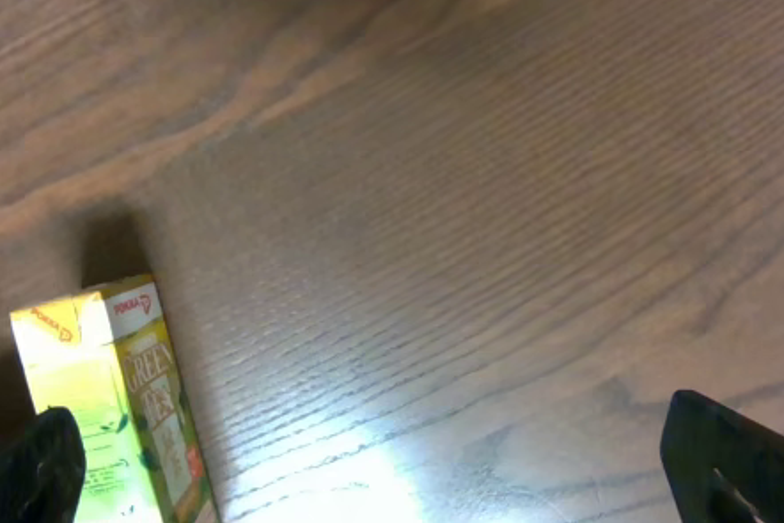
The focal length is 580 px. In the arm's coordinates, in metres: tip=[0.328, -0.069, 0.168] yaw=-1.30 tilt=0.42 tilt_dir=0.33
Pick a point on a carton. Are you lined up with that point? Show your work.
Carton: at (91, 337)
Going straight down, the gripper lands at: (371, 311)
Error right in the picture ≈ -0.107 m
Error up in the picture ≈ -0.005 m
Picture right, in the arm's axes = (cos(yaw), sin(yaw)) = (cos(-1.30), sin(-1.30)) = (0.267, -0.964)
Picture up, in the arm's axes = (-sin(yaw), cos(yaw)) = (0.964, 0.267)
Move = error right × picture right + error up × picture up = -0.107 × (0.267, -0.964) + (-0.005) × (0.964, 0.267) = (-0.033, 0.102) m
Target = tip + move = (0.328, -0.069) + (-0.033, 0.102) = (0.295, 0.033) m
Distance to move = √((-0.033)² + 0.102²) = 0.107 m
Lined up (within 0.02 m)? 0.107 ≥ 0.02, so no
